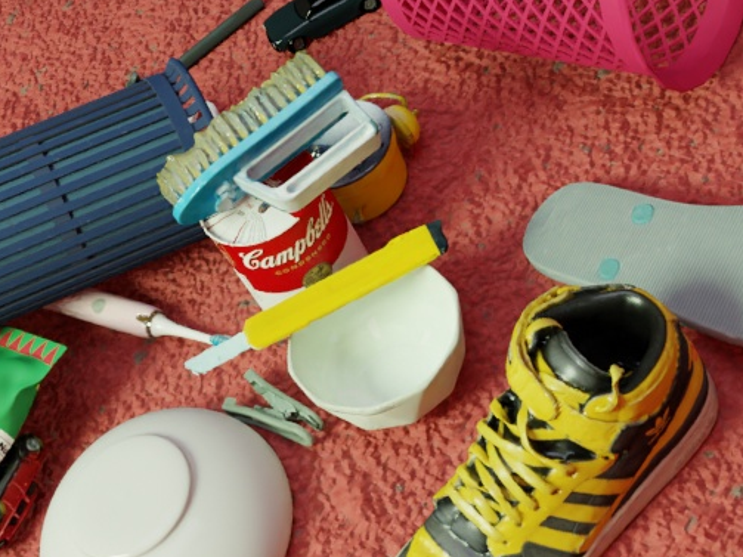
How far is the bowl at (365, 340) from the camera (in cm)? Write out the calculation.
Opposite edges: (294, 382), (458, 295)
True size across the line of sight ~ 12.0 cm
Apparent size = sqrt((458 - 294)**2 + (382 - 295)**2) = 186 px
Focal length ~ 1360 px
Depth = focal length * true size / apparent size = 1360 * 12.0 / 186 = 87.7 cm
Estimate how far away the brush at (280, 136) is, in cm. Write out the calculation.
Opposite edges: (177, 222), (348, 92)
True size across the line of sight ~ 13.7 cm
Apparent size = sqrt((348 - 177)**2 + (222 - 92)**2) = 215 px
Depth = focal length * true size / apparent size = 1360 * 13.7 / 215 = 86.7 cm
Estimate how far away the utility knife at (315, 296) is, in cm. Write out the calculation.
Opposite edges: (187, 369), (443, 233)
True size across the line of sight ~ 18.7 cm
Apparent size = sqrt((443 - 187)**2 + (369 - 233)**2) = 290 px
Depth = focal length * true size / apparent size = 1360 * 18.7 / 290 = 87.7 cm
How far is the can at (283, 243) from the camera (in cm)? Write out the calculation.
Opposite edges: (232, 266), (341, 207)
True size across the line of sight ~ 8.5 cm
Apparent size = sqrt((341 - 232)**2 + (266 - 207)**2) = 124 px
Depth = focal length * true size / apparent size = 1360 * 8.5 / 124 = 93.2 cm
